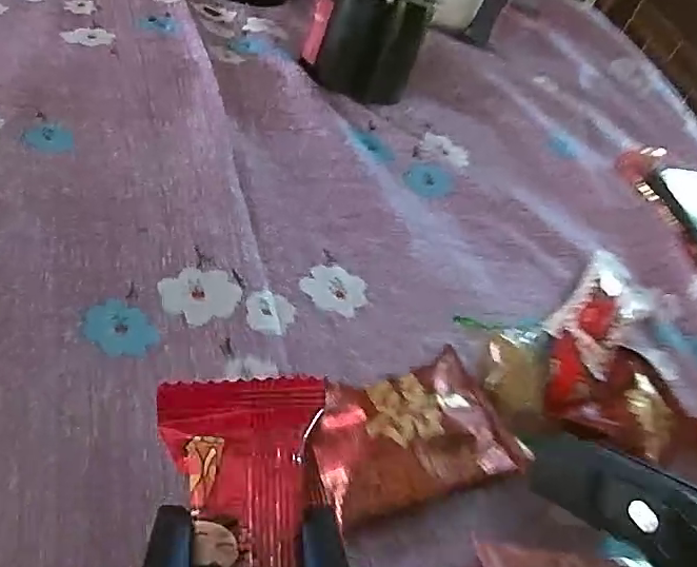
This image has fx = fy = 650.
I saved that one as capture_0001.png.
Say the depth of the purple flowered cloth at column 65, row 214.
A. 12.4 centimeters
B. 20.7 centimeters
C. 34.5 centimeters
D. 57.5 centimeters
B
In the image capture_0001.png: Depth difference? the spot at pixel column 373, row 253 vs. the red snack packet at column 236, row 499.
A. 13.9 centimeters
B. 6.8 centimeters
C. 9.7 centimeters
A
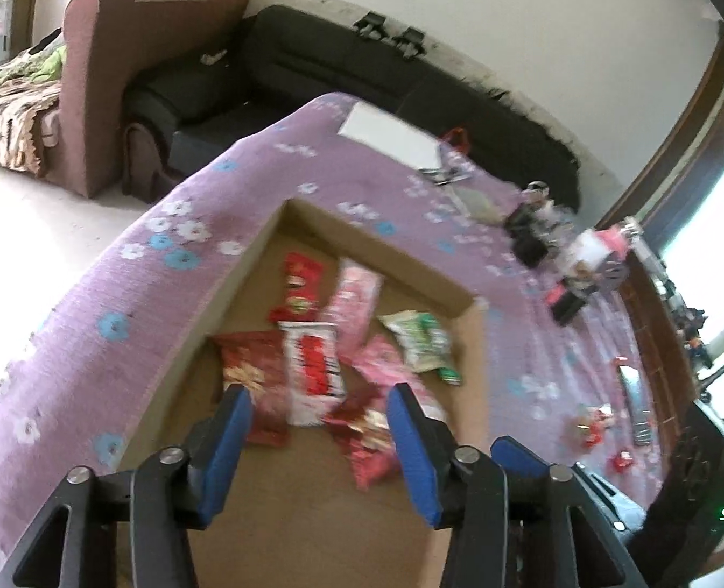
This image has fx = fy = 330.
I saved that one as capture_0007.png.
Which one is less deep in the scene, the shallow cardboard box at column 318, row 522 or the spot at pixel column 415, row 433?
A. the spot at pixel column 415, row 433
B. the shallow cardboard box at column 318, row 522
A
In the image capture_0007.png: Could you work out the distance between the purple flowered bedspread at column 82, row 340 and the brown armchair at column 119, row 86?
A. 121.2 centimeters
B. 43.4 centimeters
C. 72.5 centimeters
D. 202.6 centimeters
A
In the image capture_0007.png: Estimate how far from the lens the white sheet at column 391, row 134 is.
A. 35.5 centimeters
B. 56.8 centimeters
B
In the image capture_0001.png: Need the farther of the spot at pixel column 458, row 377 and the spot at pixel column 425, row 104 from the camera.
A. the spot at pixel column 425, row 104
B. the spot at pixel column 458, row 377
A
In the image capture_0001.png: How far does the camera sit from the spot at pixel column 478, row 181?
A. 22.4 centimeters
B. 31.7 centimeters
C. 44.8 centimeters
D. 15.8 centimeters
B
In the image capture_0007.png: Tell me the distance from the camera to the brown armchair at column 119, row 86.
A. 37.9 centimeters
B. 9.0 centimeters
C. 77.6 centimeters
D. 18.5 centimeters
C
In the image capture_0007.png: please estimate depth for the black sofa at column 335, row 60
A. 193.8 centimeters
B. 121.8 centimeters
B
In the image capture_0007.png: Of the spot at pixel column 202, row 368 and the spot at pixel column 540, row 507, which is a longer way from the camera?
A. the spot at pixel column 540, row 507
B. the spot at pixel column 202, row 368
B
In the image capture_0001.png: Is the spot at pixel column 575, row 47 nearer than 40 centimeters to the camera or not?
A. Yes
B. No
B
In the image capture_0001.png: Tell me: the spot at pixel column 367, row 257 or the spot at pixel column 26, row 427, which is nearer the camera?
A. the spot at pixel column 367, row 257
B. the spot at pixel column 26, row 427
B
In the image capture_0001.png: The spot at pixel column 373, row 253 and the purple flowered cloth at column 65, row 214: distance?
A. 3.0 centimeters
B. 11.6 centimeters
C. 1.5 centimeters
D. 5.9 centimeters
B
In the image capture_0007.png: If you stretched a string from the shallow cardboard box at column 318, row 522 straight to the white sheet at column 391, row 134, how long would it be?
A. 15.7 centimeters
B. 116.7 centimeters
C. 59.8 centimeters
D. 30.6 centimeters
C
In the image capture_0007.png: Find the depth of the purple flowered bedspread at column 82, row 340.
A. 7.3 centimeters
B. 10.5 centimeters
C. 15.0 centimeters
C
